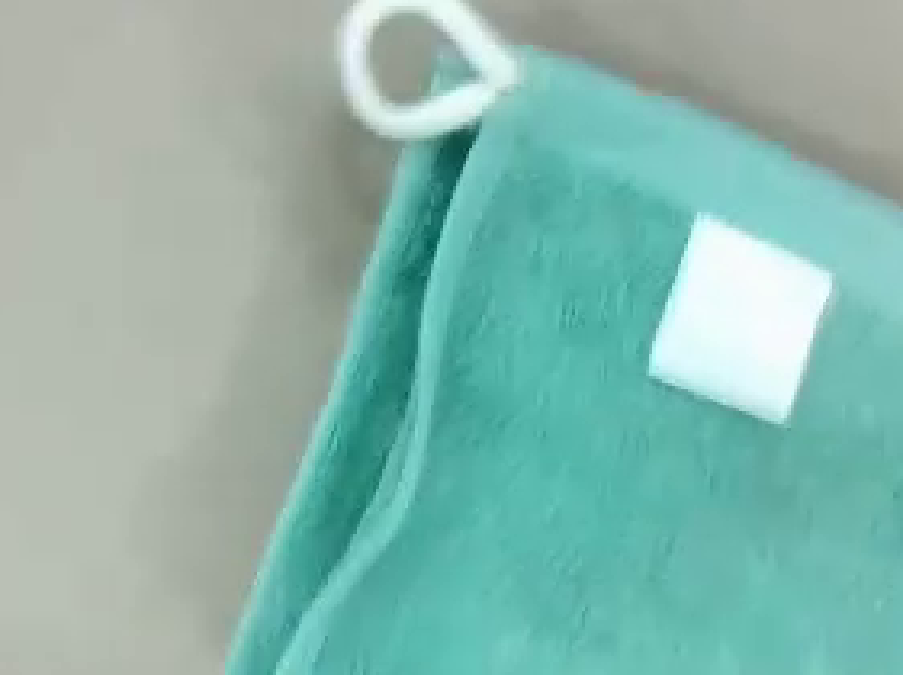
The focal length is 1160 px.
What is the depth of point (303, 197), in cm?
23.6
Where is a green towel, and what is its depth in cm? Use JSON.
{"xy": [541, 560], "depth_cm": 23.2}
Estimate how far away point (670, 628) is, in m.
0.238
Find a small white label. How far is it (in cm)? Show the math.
Location: (747, 303)
Edge pixels: (714, 399), (767, 244)
Span in the image = √((767 - 714)² + (399 - 244)²) = 164 px
Real span ≈ 3.2 cm
Distance from the camera = focal length · real span / span in the image = 1160 · 3.2 / 164 = 22.6 cm
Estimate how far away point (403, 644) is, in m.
0.236
